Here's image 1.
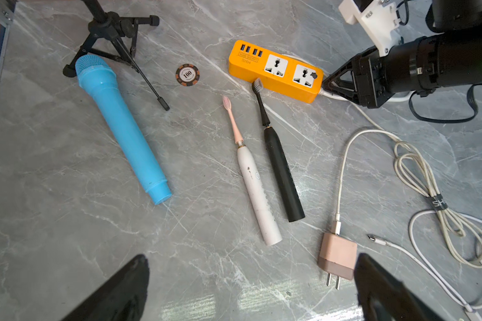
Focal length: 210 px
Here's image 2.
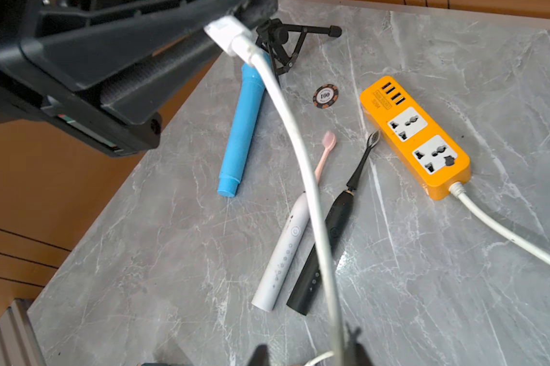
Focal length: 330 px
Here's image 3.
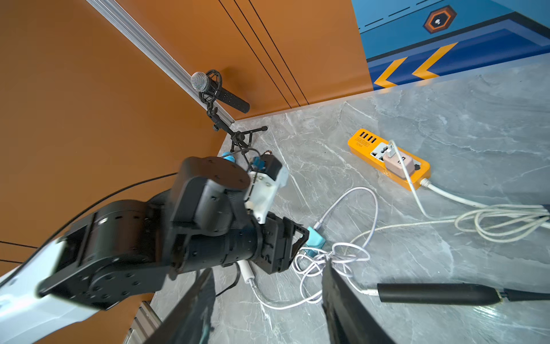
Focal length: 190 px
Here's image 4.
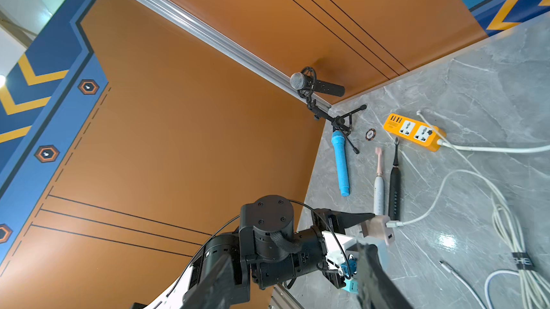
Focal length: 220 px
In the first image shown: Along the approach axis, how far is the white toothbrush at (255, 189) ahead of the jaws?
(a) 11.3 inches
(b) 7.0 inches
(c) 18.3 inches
b
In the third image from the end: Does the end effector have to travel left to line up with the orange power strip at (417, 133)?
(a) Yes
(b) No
b
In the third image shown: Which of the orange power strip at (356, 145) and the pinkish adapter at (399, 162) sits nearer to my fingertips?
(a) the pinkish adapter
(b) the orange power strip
a
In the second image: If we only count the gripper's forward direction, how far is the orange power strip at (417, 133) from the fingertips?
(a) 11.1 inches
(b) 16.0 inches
a
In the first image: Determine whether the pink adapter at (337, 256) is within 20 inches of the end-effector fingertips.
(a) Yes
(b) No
a
